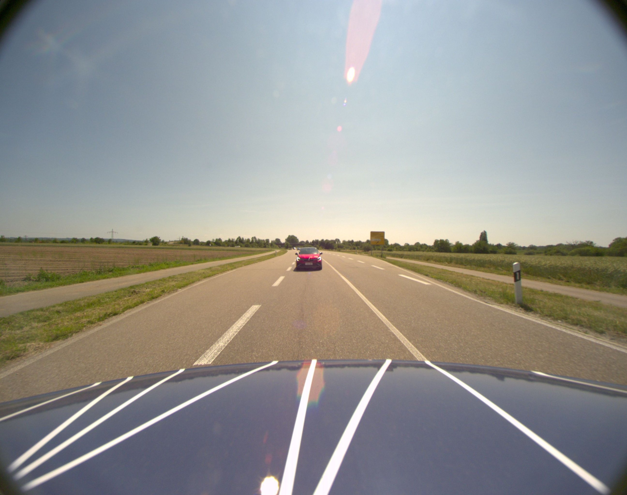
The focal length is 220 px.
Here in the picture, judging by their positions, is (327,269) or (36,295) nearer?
(36,295)

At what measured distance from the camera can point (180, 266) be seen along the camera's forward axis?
19472 millimetres

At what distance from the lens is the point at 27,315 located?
572 centimetres

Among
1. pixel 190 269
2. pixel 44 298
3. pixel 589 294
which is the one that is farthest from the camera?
pixel 190 269

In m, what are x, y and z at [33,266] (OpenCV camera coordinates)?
(-26.50, 1.56, 20.79)

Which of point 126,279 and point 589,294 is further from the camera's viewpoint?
point 126,279

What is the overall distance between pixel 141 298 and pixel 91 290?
10.7 ft

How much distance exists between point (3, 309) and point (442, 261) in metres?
34.4

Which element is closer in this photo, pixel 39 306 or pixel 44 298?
pixel 39 306

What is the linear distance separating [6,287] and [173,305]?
25.9 ft

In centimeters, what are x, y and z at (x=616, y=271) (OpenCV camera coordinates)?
(1481, 106, 1080)

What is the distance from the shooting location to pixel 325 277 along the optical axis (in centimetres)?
1198

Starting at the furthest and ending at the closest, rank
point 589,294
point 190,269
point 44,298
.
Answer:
point 190,269 → point 589,294 → point 44,298

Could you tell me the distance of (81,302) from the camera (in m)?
7.01

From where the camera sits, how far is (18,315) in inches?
228

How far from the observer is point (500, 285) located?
11437 millimetres

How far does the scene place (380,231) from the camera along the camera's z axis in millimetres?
38125

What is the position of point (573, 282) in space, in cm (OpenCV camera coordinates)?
(1485, 185, 1265)

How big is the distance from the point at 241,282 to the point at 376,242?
30.7 m

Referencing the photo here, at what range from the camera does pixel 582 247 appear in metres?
74.3

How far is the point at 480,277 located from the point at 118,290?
2060 cm

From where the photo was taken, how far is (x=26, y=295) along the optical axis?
8128 mm

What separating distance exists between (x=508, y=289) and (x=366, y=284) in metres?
6.78
